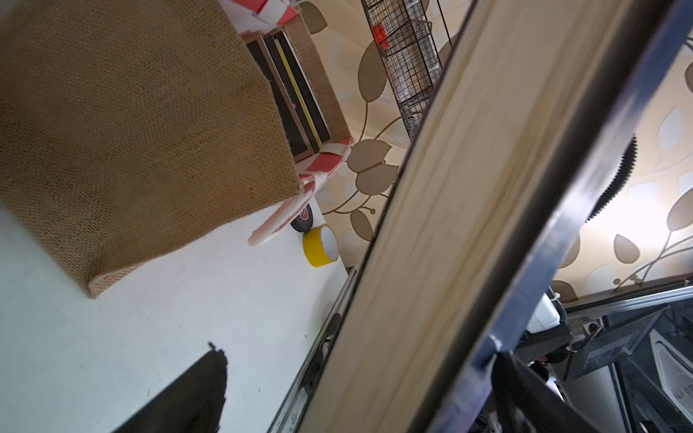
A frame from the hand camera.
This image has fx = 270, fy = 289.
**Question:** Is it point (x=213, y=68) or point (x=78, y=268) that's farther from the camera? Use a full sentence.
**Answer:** Of point (x=213, y=68) and point (x=78, y=268), the camera is farther from point (x=78, y=268).

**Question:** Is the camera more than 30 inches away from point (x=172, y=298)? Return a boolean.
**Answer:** false

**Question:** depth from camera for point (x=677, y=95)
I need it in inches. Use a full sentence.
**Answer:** From where the picture was taken, point (x=677, y=95) is about 20.9 inches away.

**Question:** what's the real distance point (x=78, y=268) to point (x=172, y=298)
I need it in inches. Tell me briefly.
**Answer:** Straight-line distance, point (x=78, y=268) to point (x=172, y=298): 3.8 inches.

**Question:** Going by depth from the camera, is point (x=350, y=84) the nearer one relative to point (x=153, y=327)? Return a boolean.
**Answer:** false

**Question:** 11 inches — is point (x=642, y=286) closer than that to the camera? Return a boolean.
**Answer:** false

